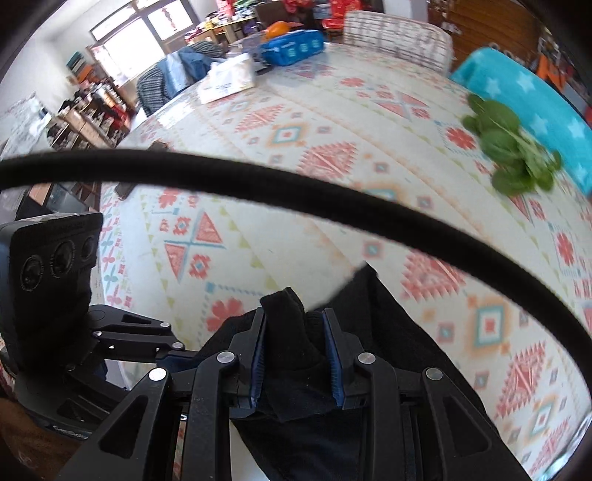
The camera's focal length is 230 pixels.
Of the spot at (469,218) and the spot at (354,164), the one farther from the camera is the spot at (354,164).
Of the white bag at (228,81) and the spot at (449,276), the one farther from the camera is the white bag at (228,81).
Of the spot at (291,339) and the spot at (414,160), the one farther from the camera is the spot at (414,160).
Of the spot at (312,392) and the spot at (246,282), the one farther from the camera is the spot at (246,282).
A straight line from the white bag at (228,81) to the spot at (449,276) would be 609 millimetres long.
The estimated distance from the spot at (246,282) to the spot at (414,160) is 295 millimetres.
distance from the spot at (291,339) to the spot at (354,164) is roughly 274 millimetres
